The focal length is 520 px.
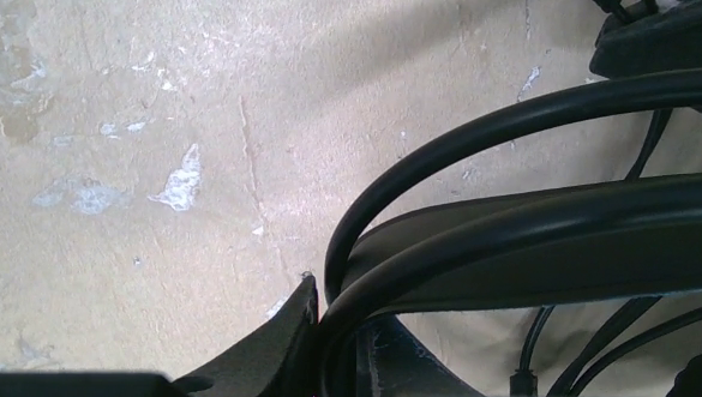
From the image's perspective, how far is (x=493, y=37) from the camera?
172 mm

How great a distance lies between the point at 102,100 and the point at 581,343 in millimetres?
218

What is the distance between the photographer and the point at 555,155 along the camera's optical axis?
188 mm

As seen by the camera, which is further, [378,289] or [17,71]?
[17,71]

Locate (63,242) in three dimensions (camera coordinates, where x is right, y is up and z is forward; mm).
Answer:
(-119, -18, 217)

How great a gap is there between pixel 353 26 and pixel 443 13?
1.19 inches

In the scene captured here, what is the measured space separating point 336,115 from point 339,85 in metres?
0.011

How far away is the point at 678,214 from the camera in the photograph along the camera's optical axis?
0.073 meters

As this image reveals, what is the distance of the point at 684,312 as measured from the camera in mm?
209

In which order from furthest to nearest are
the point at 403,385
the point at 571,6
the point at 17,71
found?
1. the point at 17,71
2. the point at 571,6
3. the point at 403,385

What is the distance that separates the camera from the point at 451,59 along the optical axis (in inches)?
6.94

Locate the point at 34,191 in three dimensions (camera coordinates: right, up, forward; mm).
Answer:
(-125, 3, 208)

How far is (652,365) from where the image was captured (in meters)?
0.221

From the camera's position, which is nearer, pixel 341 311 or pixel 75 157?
pixel 341 311

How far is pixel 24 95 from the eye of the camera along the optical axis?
0.192m

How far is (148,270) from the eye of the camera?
0.723 feet

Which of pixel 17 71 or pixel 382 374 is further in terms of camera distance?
pixel 17 71

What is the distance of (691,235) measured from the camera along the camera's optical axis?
0.092m

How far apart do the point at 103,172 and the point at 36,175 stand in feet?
0.089

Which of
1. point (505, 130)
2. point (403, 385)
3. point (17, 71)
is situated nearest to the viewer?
point (403, 385)

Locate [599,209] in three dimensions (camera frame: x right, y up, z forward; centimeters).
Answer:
(3.8, -0.2, 7.6)

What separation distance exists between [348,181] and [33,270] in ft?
0.468

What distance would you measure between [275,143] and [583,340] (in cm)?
15.6
